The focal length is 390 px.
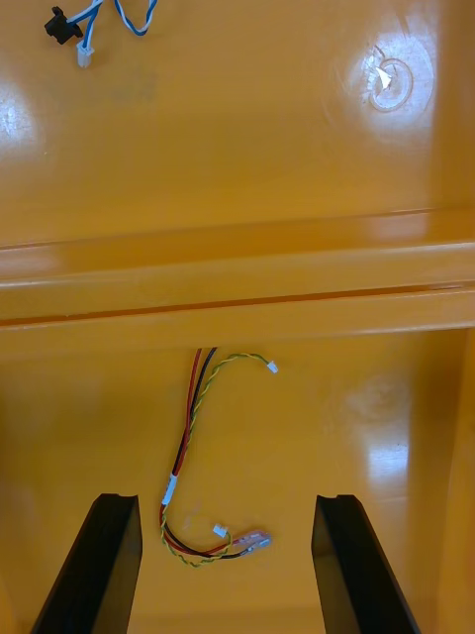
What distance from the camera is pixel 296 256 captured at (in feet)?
0.443

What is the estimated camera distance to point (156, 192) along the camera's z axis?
18.9 centimetres

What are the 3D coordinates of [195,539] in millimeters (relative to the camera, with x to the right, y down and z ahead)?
(-22, 149, 259)

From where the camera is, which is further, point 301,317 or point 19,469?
point 19,469

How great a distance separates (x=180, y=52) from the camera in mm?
169

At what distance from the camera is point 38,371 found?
21.9 centimetres

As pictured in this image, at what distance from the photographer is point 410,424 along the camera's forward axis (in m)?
0.233

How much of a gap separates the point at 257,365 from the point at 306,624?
0.218 metres

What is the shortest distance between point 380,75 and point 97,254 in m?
0.148

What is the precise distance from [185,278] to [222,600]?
0.260 metres

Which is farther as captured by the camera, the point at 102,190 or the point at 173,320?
the point at 102,190

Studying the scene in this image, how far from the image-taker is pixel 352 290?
5.56 inches

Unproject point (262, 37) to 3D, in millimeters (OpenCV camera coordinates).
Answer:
(15, -121, 168)

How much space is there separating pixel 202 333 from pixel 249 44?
12.8cm

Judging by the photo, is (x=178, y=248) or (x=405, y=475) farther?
(x=405, y=475)

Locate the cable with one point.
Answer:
[170,488]

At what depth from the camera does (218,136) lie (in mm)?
181

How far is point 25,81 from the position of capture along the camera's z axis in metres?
0.173
